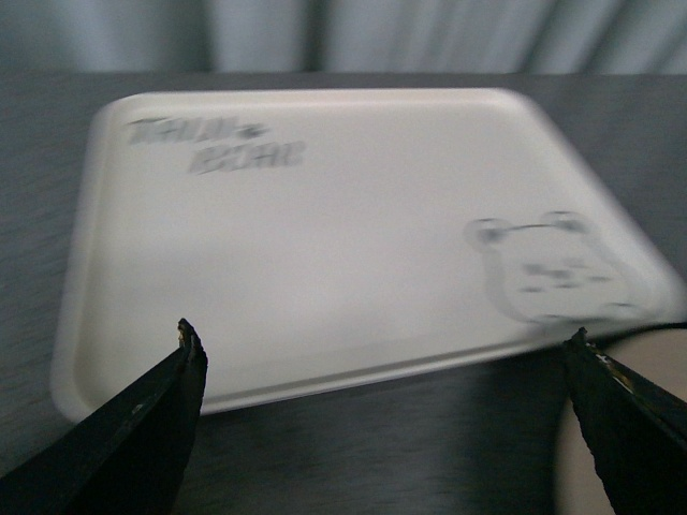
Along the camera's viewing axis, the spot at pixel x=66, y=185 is 0.291 metres out.
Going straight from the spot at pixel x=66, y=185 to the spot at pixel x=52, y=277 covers 0.081 metres.
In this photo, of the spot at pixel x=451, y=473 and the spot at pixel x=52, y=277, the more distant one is the spot at pixel x=52, y=277.
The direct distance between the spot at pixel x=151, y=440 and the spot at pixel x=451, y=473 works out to 0.177 metres.
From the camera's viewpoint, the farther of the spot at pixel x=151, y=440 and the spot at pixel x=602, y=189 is the spot at pixel x=602, y=189.
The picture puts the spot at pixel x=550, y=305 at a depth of 0.286 metres.
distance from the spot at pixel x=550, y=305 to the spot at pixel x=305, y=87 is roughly 0.295 metres
